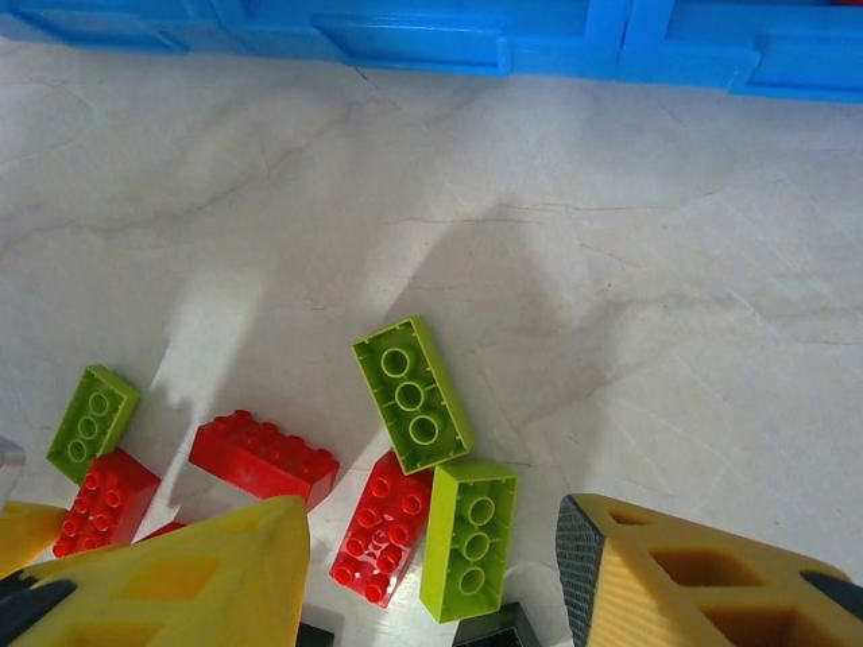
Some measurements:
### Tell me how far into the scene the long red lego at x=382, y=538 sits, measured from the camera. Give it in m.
~0.242 m

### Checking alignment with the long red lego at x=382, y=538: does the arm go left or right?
Left

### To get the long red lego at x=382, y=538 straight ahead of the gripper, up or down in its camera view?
Down

